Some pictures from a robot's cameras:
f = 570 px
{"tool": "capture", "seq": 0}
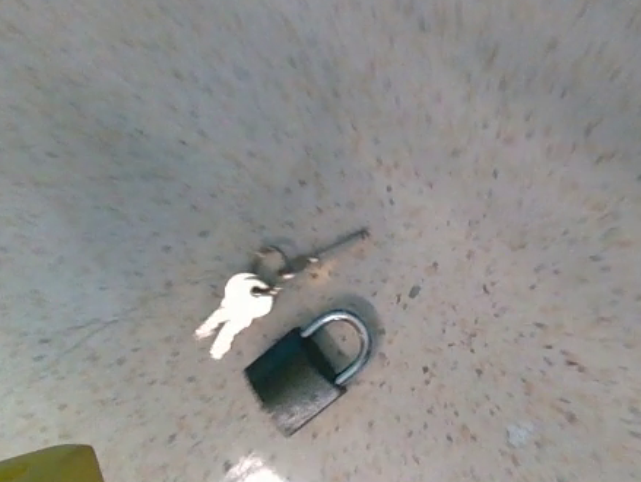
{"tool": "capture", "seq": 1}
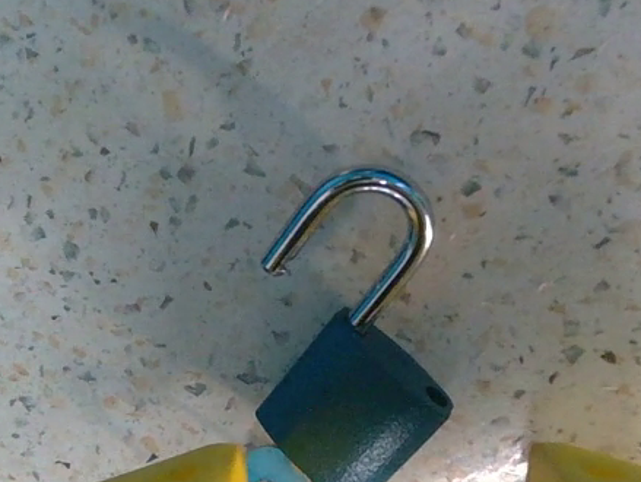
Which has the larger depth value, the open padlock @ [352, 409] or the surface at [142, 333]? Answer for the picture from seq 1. the surface at [142, 333]
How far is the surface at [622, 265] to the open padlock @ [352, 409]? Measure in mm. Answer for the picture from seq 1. 47 mm
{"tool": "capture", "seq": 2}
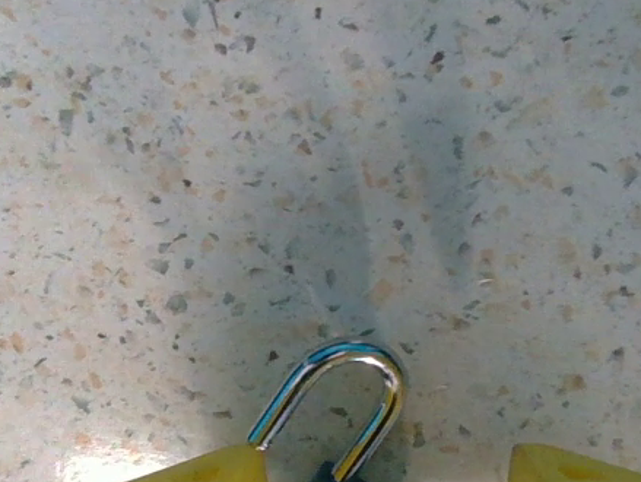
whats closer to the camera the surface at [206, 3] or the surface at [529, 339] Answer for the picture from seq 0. the surface at [529, 339]
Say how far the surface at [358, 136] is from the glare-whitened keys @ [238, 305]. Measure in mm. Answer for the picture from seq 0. 84 mm
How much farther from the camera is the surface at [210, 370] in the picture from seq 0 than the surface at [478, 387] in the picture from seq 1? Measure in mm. 148 mm
